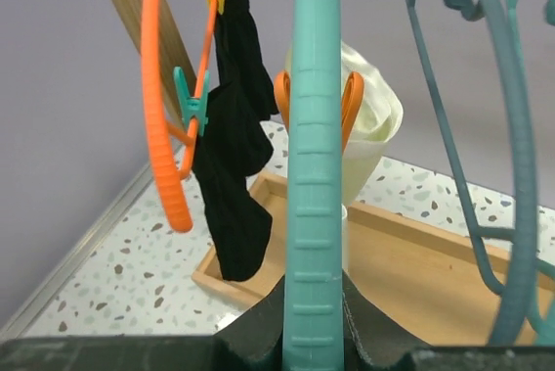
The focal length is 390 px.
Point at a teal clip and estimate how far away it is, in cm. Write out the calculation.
Location: (192, 108)
Opposite edges: (179, 101), (206, 101)
Size in pixels = 206 - 179 = 27 px
True size ~ 2.0 cm
Distance = focal length * true size / size in pixels = 390 * 2.0 / 27 = 28.9 cm
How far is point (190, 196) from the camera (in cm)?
77.1
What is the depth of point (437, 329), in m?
0.589
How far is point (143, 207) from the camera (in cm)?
77.0
